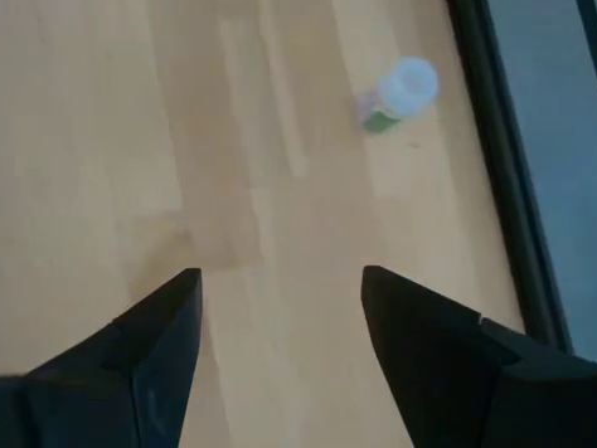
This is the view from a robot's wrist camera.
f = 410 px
fingertips—the translucent bottle distance?
Answer:
roughly 7.9 inches
